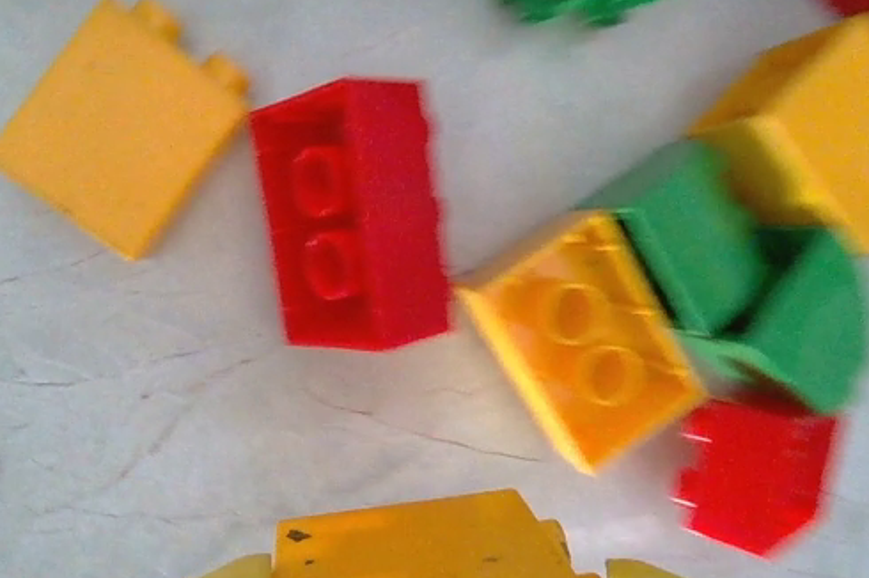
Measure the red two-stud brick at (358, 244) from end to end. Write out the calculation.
Real span: about 4.7 cm
Opposite edges: (332, 82), (375, 350)
Span in pixels = sqrt((375 - 332)^2 + (350 - 82)^2) = 271 px
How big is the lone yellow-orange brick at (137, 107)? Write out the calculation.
Real span: about 3.8 cm
Opposite edges: (61, 210), (182, 47)
Span in pixels = sqrt((182 - 61)^2 + (210 - 47)^2) = 203 px
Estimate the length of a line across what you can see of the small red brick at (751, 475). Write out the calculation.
Real span: about 3.4 cm
Opposite edges: (734, 547), (769, 400)
Span in pixels = sqrt((769 - 734)^2 + (547 - 400)^2) = 151 px
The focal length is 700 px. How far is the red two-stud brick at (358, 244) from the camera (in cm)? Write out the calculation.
Depth = focal length * real span / span in pixels = 700 * 4.7 / 271 = 12.1 cm
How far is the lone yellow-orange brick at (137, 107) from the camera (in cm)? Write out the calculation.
Depth = focal length * real span / span in pixels = 700 * 3.8 / 203 = 13.1 cm
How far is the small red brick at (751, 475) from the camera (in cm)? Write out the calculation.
Depth = focal length * real span / span in pixels = 700 * 3.4 / 151 = 15.8 cm
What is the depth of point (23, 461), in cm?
14.9
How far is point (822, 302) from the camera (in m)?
0.146
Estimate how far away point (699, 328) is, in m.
0.142
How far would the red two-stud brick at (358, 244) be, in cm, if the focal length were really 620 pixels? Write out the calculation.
Depth = focal length * real span / span in pixels = 620 * 4.7 / 271 = 10.8 cm
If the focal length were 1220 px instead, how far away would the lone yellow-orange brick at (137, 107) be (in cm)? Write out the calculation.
Depth = focal length * real span / span in pixels = 1220 * 3.8 / 203 = 22.8 cm
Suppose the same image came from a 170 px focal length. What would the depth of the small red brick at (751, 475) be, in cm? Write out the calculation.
Depth = focal length * real span / span in pixels = 170 * 3.4 / 151 = 3.8 cm
